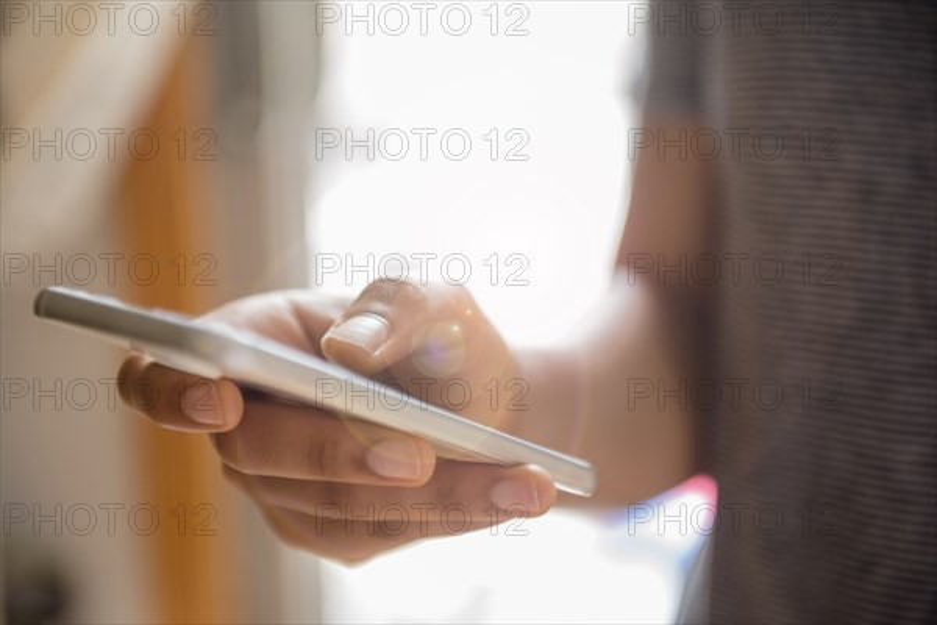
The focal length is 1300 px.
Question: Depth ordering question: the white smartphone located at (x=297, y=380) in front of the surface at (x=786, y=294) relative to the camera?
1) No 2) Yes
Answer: 2) Yes

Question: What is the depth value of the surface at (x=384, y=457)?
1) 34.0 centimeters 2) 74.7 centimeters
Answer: 1) 34.0 centimeters

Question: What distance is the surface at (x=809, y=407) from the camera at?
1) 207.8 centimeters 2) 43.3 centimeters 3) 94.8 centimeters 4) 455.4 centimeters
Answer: 2) 43.3 centimeters

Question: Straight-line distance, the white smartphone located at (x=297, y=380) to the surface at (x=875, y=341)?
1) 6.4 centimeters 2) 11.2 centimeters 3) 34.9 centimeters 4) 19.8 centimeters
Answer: 4) 19.8 centimeters

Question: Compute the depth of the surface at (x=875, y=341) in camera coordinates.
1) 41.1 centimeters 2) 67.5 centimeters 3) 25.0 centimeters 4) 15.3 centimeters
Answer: 1) 41.1 centimeters

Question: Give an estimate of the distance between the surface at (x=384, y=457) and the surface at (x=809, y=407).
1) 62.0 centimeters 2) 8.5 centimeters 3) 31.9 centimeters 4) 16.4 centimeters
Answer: 4) 16.4 centimeters

